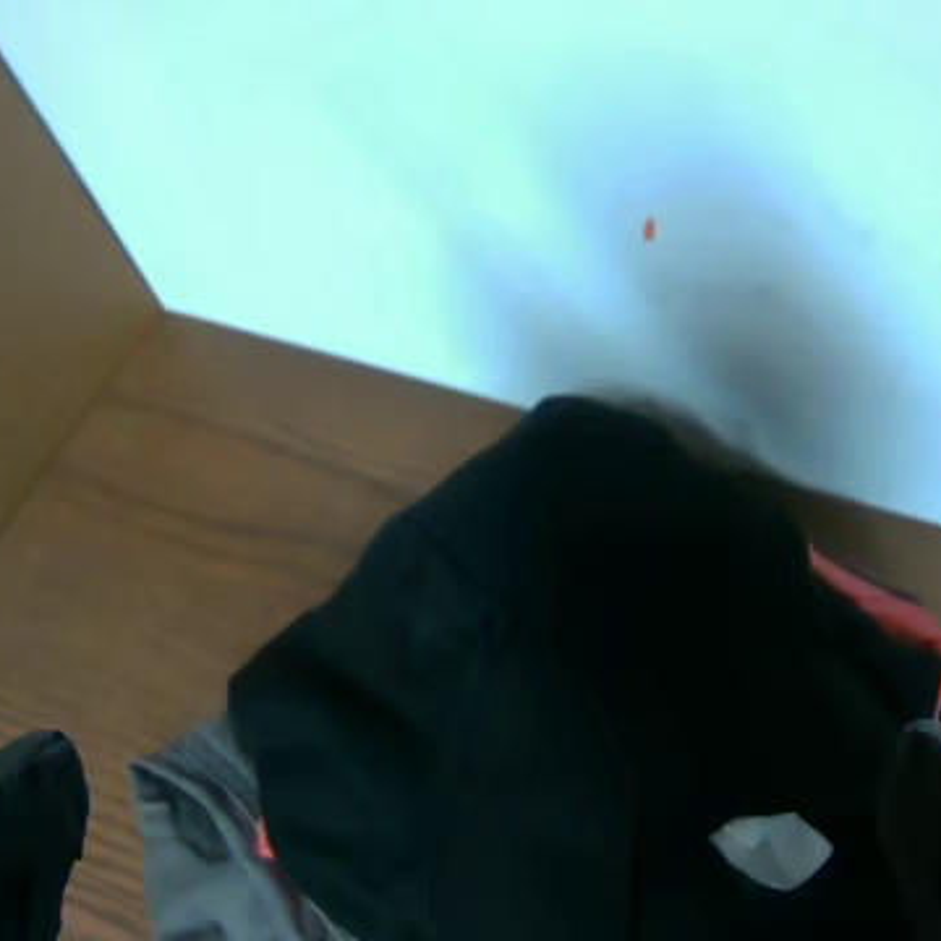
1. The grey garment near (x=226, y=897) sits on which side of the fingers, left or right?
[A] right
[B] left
B
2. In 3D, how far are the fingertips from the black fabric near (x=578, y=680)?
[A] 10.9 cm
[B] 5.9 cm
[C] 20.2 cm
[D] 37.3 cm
C
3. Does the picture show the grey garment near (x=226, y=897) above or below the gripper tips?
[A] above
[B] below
B
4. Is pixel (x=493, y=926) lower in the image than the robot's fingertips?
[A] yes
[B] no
A
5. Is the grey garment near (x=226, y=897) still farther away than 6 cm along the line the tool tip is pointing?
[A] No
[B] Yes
B
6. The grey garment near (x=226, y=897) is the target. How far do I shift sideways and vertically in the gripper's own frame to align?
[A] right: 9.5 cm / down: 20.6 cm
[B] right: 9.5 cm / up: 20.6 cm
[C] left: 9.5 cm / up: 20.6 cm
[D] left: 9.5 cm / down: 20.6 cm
D
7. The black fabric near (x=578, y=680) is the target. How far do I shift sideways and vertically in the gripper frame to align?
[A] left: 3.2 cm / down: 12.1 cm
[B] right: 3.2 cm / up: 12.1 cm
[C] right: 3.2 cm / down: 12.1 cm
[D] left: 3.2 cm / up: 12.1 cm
C
